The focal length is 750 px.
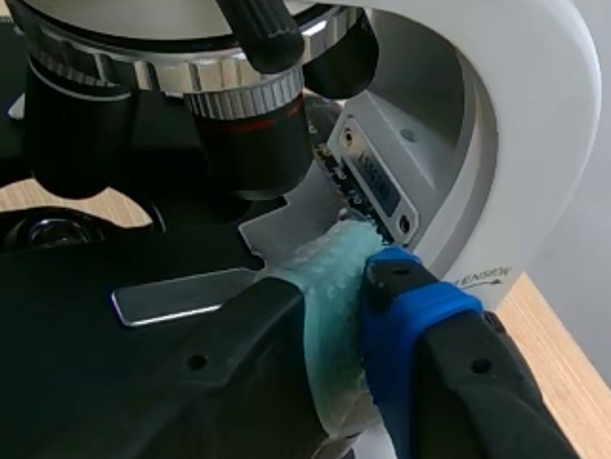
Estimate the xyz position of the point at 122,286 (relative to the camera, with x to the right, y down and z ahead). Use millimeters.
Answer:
(-40, 13, 173)

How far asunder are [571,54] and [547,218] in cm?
7.0

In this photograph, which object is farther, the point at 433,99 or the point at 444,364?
the point at 433,99

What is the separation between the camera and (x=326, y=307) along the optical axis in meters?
0.121

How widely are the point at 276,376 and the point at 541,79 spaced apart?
0.105 metres

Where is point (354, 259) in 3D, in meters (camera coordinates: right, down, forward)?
(0.009, 0.005, 0.131)

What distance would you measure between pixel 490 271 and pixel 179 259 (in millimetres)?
106

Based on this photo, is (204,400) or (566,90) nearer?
(204,400)

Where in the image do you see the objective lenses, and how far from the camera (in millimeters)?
(240, 117), 151 millimeters

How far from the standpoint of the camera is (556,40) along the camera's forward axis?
6.43 inches

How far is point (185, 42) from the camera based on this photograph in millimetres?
133

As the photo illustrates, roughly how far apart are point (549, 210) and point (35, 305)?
0.144 m

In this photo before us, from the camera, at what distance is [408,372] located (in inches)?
4.21

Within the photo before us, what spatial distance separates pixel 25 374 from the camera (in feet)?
0.500

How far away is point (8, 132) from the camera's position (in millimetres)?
194

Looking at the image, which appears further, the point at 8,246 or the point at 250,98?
the point at 8,246

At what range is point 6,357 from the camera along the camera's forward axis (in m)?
0.154

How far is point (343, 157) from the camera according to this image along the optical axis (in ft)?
0.823
